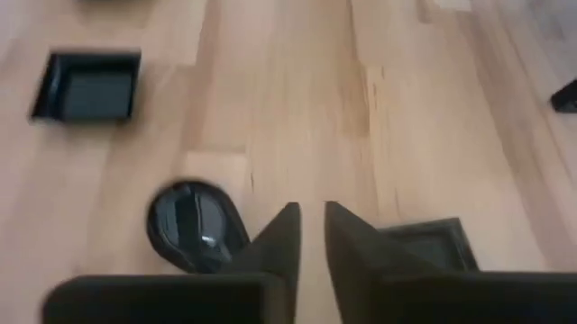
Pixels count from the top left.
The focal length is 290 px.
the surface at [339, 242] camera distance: 8 centimetres
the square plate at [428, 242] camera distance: 18 centimetres
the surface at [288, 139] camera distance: 22 centimetres
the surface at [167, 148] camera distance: 20 centimetres
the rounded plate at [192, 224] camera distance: 17 centimetres
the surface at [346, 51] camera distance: 26 centimetres
